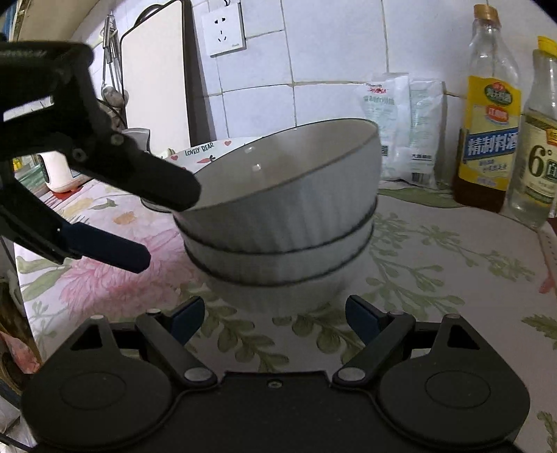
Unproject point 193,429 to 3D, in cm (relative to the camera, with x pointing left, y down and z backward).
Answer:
(1.6, 3.7, -3.9)

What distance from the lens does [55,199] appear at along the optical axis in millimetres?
511

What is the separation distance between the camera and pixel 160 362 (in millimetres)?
64

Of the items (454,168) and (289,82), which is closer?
(454,168)

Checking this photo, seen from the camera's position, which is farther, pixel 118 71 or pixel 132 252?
pixel 118 71

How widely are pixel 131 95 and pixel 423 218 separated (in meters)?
0.677

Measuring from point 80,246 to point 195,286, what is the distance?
103 mm

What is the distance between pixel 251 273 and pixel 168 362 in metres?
0.060

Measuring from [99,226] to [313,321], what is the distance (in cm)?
33.7

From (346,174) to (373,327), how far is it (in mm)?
64

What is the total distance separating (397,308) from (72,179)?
73.7 cm

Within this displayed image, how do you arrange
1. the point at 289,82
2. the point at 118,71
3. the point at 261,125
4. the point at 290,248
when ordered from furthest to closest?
the point at 118,71, the point at 261,125, the point at 289,82, the point at 290,248

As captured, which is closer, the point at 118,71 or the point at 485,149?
the point at 485,149

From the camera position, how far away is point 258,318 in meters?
0.173

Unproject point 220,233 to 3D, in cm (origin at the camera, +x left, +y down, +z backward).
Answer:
(2.2, -0.3, -10.4)

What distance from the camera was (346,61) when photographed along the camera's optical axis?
29.8 cm

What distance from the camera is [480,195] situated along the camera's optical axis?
242mm

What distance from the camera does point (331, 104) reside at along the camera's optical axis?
351 millimetres

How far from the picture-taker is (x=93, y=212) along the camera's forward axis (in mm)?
376

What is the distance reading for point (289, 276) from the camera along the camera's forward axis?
11.5cm

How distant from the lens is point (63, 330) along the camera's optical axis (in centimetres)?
16.9

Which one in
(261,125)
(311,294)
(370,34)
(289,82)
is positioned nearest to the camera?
(311,294)

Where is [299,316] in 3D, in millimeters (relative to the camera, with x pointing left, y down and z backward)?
(-17, 51, -170)
